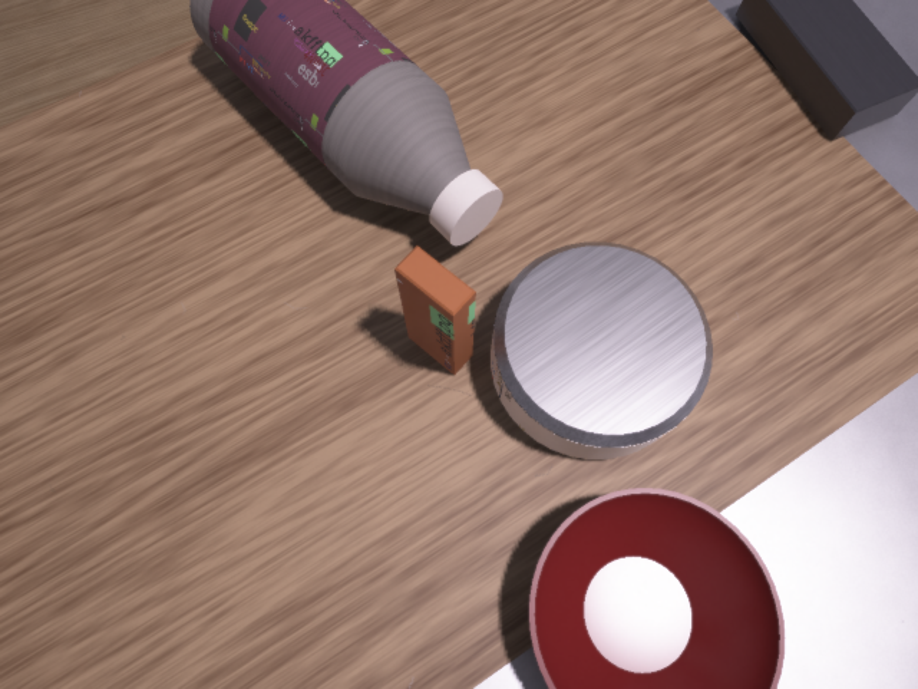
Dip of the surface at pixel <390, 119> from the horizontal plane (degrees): 30°
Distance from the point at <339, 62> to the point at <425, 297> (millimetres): 113 mm
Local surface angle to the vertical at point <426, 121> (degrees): 59°
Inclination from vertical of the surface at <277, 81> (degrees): 33°
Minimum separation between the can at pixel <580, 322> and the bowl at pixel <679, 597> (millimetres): 15 mm
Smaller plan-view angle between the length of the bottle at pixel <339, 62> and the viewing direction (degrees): 42°
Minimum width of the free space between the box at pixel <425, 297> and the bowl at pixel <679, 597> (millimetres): 74 mm
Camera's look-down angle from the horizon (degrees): 70°
